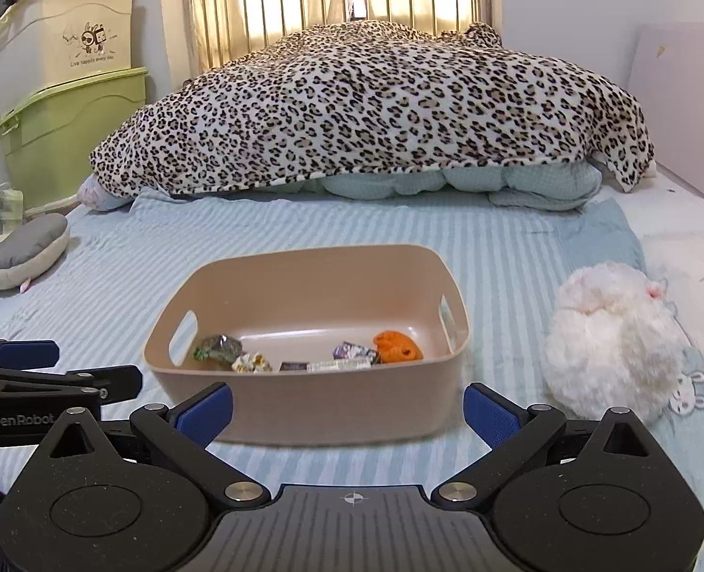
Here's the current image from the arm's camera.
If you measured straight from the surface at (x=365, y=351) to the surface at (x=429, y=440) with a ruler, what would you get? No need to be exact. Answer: Approximately 0.13 m
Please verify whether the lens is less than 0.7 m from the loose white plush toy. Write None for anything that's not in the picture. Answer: Yes
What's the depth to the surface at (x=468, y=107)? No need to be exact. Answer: Approximately 0.67 m
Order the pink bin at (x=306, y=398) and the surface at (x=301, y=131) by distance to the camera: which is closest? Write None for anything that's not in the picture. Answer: The pink bin at (x=306, y=398)
